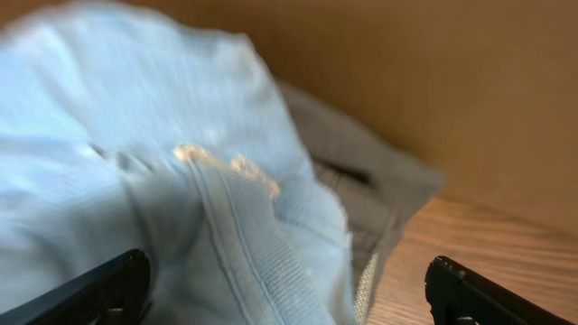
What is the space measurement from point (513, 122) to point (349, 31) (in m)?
0.100

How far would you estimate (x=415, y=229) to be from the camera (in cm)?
24.3

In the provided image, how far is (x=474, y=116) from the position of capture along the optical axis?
0.157 metres

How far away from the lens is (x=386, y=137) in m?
0.197

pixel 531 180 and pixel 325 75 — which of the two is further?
pixel 531 180

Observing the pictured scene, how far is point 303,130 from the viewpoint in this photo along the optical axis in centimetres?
16.3

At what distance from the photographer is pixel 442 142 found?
7.24 inches

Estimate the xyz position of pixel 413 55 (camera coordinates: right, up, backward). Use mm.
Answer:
(57, 50, -136)

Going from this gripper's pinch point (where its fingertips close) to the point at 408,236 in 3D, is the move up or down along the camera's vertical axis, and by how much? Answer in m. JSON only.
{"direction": "down", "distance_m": 0.026}

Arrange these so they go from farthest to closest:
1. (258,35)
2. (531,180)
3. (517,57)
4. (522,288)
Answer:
(522,288)
(531,180)
(258,35)
(517,57)

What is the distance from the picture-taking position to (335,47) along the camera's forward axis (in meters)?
0.144

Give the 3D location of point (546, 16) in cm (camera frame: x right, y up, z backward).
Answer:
(9.3, 5.3, -10.5)

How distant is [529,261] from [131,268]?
0.292m

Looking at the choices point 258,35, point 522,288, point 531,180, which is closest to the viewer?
point 258,35

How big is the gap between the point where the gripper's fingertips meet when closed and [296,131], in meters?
0.084

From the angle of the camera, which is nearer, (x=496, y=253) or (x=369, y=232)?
(x=369, y=232)

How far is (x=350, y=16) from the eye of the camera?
12.7 centimetres

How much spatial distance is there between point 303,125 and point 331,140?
0.74 inches

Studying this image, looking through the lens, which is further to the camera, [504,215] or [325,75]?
[504,215]

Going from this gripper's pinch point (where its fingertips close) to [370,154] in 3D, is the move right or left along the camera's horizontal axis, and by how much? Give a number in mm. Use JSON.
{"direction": "right", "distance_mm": 50}

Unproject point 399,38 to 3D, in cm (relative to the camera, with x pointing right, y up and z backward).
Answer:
(4.9, 5.6, -13.0)

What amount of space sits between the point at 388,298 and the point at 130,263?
193 mm

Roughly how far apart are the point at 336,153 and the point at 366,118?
0.116ft

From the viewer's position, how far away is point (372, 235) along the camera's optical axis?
16.3cm

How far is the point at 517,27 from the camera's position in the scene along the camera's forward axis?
11.1 cm

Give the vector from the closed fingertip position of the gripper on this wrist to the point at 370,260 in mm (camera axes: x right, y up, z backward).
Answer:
(47, -21, -71)

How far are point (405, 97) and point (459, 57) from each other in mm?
36
